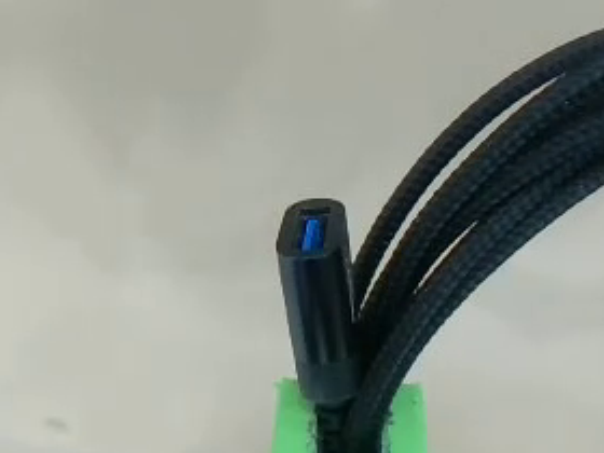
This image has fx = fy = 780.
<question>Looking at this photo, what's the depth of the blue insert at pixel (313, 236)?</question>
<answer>11.9 centimeters.</answer>
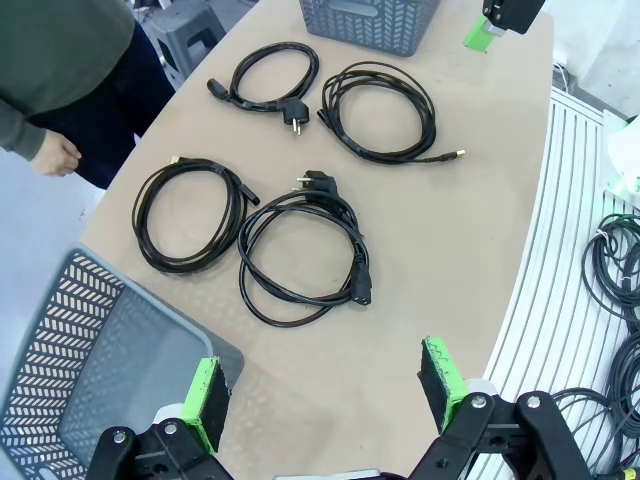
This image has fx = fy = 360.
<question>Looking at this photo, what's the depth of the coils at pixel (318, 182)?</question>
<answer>44.4 centimeters.</answer>
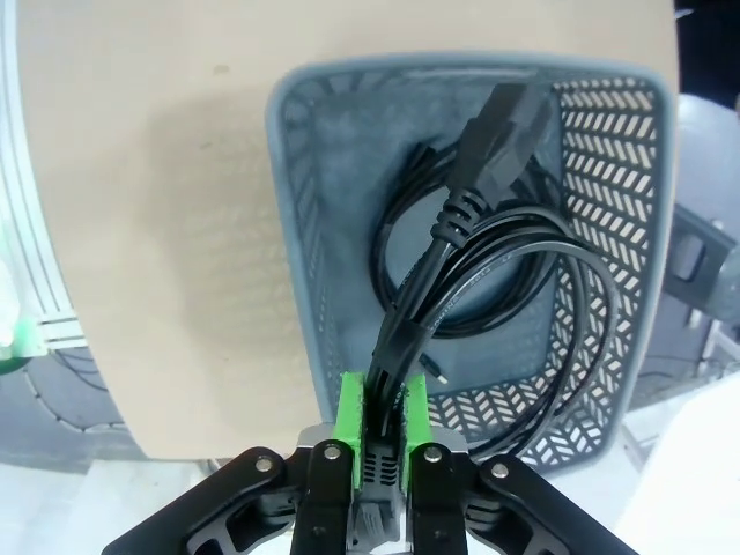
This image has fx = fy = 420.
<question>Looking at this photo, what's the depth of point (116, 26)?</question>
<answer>23.3 centimeters.</answer>
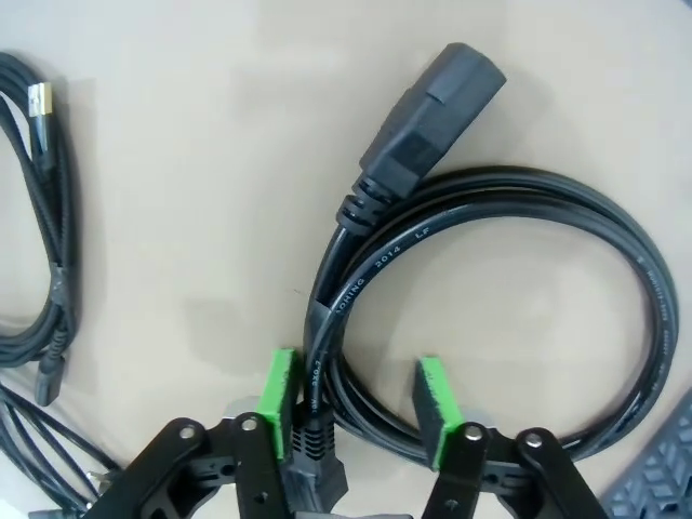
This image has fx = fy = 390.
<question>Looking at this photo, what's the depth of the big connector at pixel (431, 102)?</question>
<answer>9.2 centimeters.</answer>
